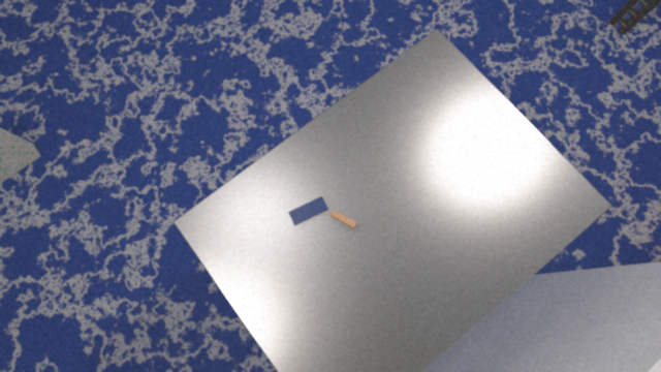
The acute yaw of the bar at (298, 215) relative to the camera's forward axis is 69°.
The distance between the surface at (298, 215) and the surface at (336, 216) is 7.5 centimetres.
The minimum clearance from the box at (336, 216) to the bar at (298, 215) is 1.1 centimetres.
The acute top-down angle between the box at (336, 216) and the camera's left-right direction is 30°.
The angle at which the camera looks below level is 75°.
